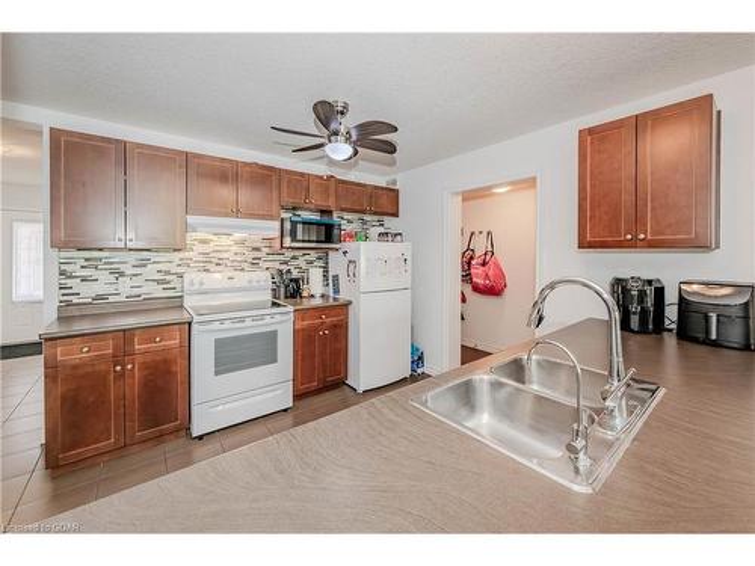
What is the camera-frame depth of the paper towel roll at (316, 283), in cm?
351.8
